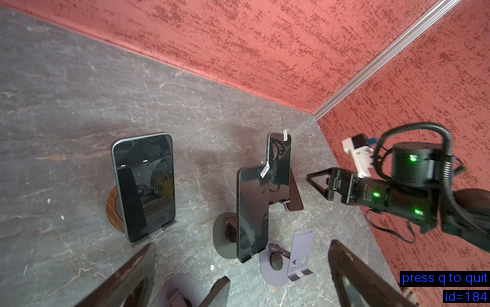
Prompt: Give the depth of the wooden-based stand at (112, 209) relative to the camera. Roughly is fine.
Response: around 27 cm

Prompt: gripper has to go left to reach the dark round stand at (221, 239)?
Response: yes

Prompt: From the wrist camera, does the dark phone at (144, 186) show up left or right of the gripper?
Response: left

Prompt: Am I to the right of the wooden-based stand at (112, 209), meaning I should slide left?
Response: yes

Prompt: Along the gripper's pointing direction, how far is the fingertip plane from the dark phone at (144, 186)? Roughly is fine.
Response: around 13 cm

